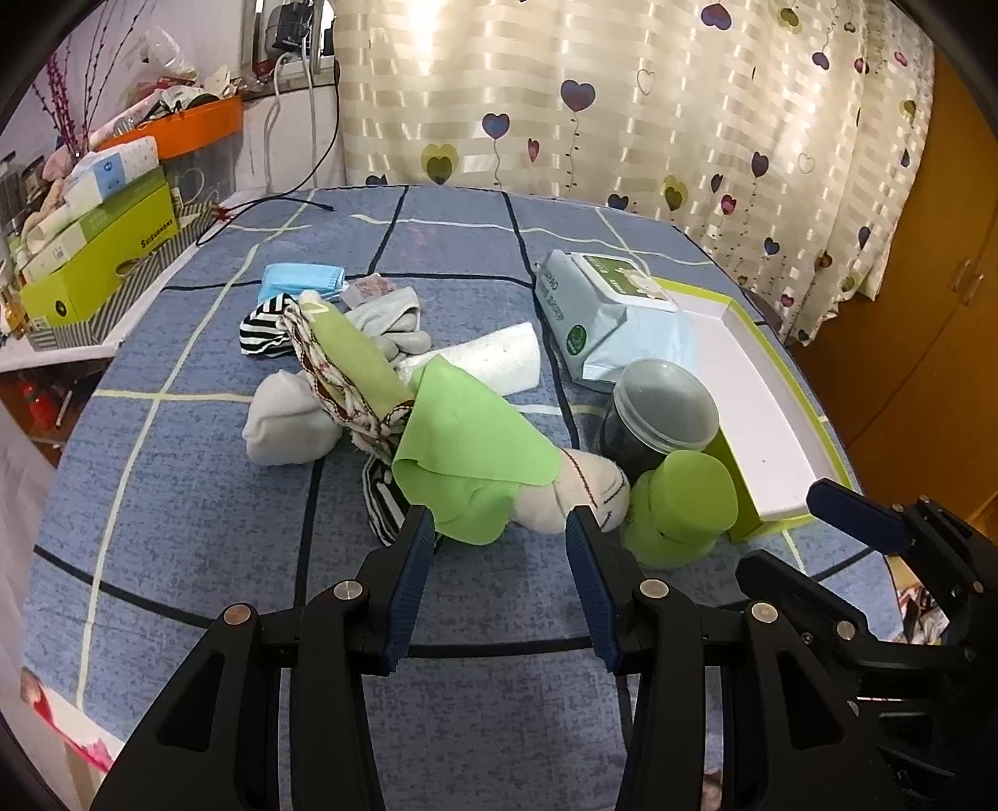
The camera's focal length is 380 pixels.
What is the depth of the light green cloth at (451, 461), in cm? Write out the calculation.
Actual size ≈ 6.9 cm
Opposite edges: (414, 503), (506, 402)
Size in pixels = √((506 − 414)² + (503 − 402)²) = 137 px
Distance from the camera = focal length × actual size / size in pixels = 380 × 6.9 / 137 = 19.1 cm
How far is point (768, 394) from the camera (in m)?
0.332
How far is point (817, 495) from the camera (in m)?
0.127
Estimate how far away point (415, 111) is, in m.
0.468
